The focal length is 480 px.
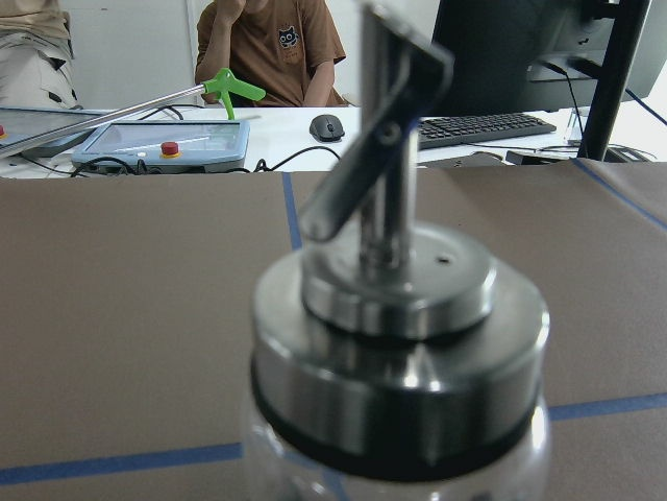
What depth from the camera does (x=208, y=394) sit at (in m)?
0.300

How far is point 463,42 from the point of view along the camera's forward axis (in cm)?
67.2

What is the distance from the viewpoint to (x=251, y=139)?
102.8 centimetres

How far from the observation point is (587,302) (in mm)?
399

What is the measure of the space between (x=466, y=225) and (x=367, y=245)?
0.361 m

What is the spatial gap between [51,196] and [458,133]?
2.659 ft

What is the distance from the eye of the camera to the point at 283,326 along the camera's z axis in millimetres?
168

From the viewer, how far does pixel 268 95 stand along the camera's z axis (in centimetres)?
166.8

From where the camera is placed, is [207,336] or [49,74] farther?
[49,74]

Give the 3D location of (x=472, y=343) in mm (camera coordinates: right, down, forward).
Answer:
(46, 32, 161)

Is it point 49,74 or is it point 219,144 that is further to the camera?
point 49,74

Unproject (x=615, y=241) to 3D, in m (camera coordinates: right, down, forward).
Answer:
(0.286, -0.007, 0.491)

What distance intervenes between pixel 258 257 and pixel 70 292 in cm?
15.4

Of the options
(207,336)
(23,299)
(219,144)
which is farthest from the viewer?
(219,144)

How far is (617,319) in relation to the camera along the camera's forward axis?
380mm

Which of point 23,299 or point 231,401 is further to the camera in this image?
point 23,299

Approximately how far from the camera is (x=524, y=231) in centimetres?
50.1

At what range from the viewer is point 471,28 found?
0.664 meters

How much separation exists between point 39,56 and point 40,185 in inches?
39.90

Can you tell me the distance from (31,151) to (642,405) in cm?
96.1

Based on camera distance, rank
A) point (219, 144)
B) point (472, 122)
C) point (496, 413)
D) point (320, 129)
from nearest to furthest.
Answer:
point (496, 413) → point (219, 144) → point (320, 129) → point (472, 122)

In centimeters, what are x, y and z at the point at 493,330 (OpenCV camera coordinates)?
(5.5, 2.8, 16.8)

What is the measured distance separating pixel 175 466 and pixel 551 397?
23.1 centimetres
